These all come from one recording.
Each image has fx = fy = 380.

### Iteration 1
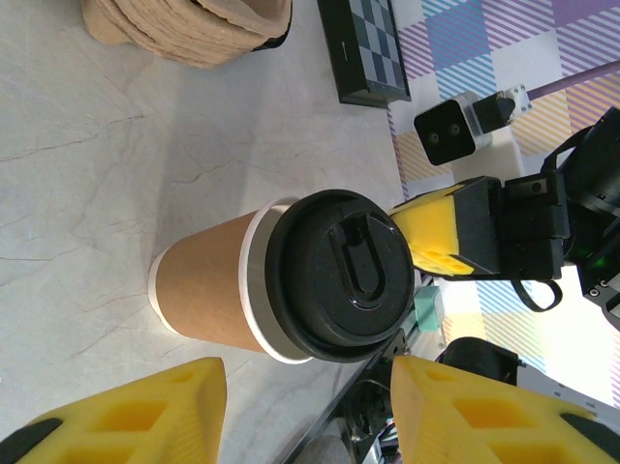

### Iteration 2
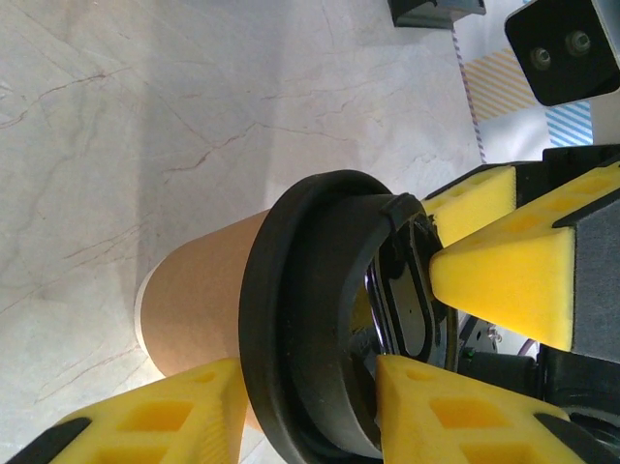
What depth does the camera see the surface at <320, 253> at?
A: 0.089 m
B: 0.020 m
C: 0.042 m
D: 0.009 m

A

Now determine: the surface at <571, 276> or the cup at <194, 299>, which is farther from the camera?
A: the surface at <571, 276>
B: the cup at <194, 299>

B

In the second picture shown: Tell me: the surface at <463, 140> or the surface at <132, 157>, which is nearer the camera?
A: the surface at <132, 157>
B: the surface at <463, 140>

A

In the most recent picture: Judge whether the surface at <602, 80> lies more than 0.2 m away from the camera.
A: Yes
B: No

B

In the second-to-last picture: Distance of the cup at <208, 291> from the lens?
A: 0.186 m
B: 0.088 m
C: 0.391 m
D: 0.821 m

A

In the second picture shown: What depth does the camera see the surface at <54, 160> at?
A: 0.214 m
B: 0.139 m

B

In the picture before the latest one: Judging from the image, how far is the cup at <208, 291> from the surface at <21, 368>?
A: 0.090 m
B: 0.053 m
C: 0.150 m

A

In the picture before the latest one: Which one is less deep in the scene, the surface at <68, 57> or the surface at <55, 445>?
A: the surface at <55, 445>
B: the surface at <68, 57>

A

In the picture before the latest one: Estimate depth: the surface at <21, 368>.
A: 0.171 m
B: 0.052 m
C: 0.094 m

A

